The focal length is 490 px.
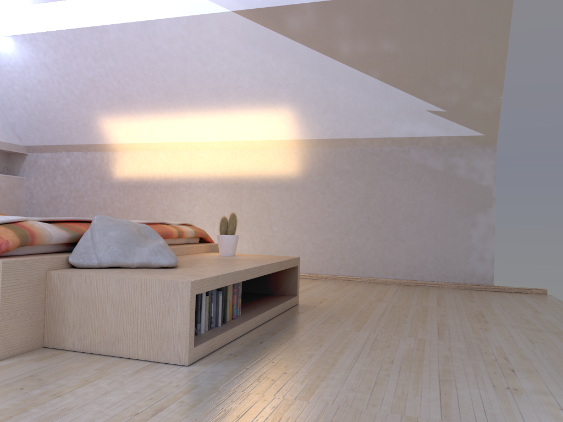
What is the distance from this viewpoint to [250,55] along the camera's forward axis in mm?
4126

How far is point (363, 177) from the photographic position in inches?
176

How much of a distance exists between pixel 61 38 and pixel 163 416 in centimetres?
419

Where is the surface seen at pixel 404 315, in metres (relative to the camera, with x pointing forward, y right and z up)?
(2.89, 0.73, -0.62)

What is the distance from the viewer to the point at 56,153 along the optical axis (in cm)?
551

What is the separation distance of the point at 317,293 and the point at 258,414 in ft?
7.69

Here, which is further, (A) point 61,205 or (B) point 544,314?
(A) point 61,205

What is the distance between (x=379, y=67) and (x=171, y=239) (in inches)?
85.2

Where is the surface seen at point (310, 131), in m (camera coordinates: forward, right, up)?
(4.49, 0.27, 0.73)

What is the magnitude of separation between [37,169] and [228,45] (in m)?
2.93

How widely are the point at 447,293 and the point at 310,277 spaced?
125 centimetres

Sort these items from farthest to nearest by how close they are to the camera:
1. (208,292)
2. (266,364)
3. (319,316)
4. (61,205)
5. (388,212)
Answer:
(61,205), (388,212), (319,316), (208,292), (266,364)

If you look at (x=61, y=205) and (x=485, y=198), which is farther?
(x=61, y=205)

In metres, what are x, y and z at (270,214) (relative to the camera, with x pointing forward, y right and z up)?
(4.73, -0.11, -0.03)

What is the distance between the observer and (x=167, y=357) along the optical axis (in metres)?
1.77

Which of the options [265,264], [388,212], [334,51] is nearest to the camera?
[265,264]

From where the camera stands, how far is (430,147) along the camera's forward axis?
4.30m

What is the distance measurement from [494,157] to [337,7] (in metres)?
1.82

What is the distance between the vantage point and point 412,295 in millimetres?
3694

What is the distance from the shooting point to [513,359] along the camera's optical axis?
198 cm

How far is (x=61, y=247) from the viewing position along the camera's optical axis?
7.22ft

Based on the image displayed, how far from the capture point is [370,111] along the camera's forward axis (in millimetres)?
4207

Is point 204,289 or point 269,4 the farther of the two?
point 269,4
